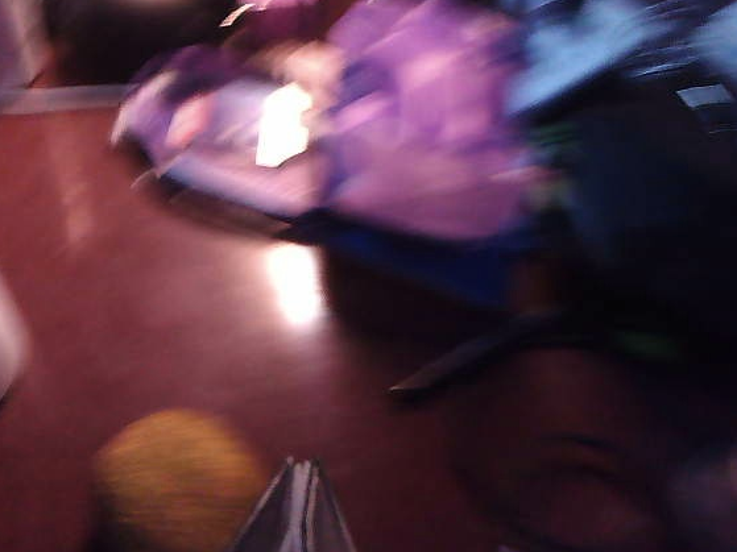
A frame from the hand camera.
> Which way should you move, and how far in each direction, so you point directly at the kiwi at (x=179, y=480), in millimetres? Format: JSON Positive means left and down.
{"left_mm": 55, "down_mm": 100}
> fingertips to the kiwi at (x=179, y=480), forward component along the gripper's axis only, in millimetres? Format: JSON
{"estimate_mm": 71}
